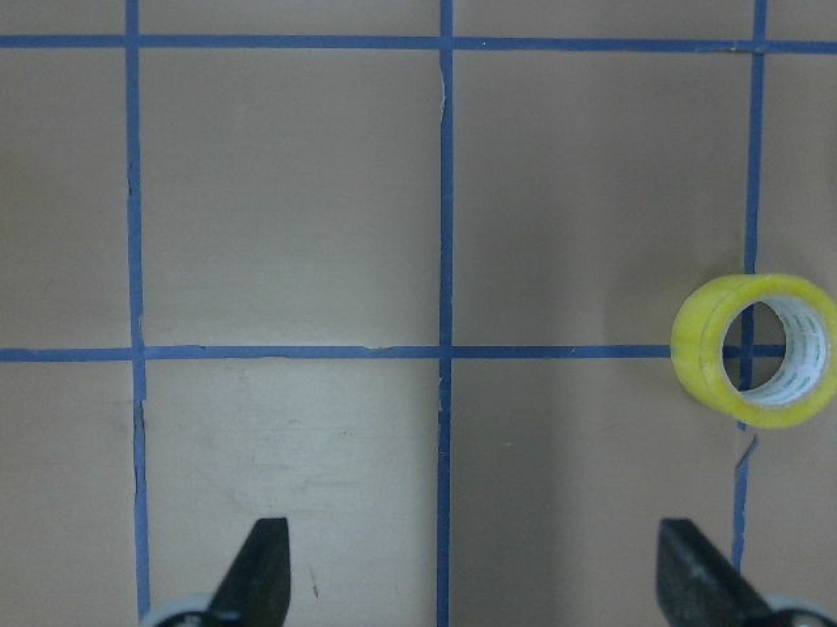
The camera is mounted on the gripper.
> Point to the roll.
[756, 352]
